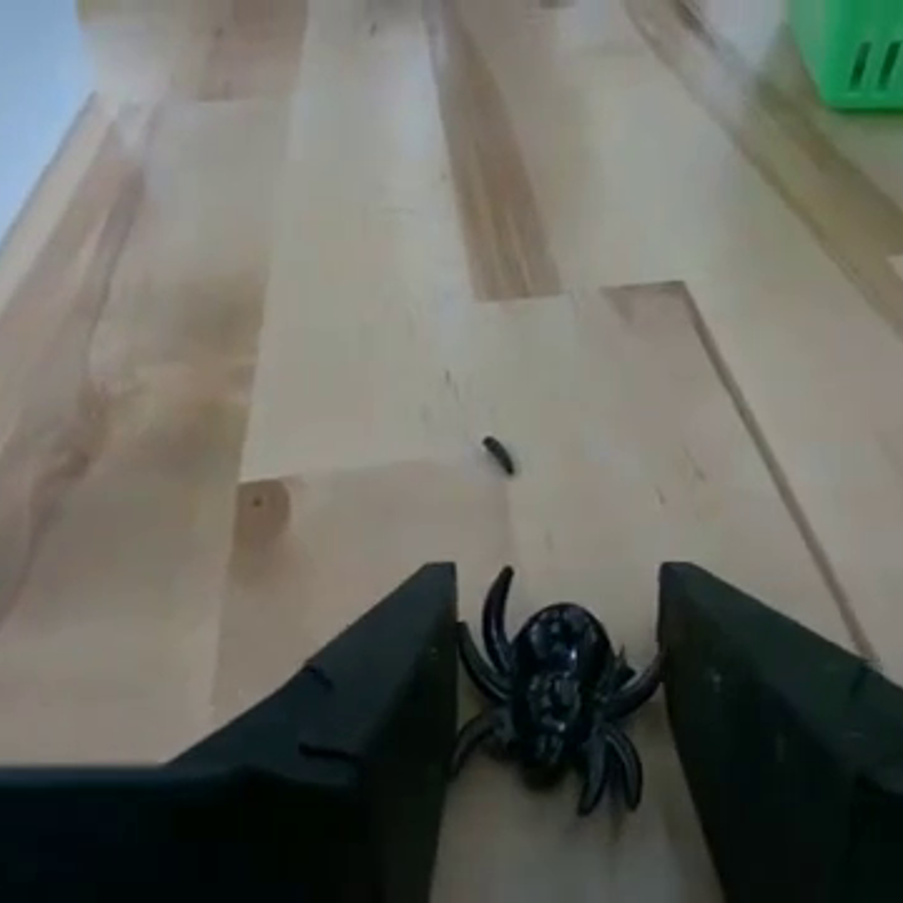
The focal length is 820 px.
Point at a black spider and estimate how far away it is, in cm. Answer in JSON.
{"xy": [560, 688], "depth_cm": 9.7}
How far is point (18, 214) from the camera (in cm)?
19.0
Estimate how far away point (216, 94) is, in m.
0.236
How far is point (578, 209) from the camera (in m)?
0.177
